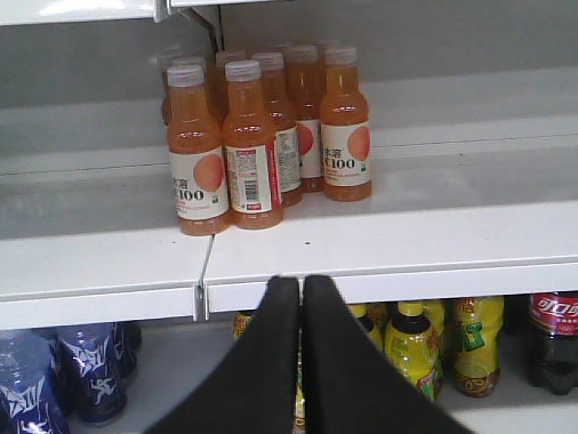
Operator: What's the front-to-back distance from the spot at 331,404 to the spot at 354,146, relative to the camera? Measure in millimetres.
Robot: My estimate is 639 mm.
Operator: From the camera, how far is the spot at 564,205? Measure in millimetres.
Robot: I'd say 689 mm.
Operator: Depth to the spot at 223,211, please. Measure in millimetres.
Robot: Somewhere near 682 mm.
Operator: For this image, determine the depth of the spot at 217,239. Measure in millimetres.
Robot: That's 670 mm.
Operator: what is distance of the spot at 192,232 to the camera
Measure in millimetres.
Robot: Roughly 681 mm.
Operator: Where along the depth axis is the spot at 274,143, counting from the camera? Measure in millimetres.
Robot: 658 mm from the camera.
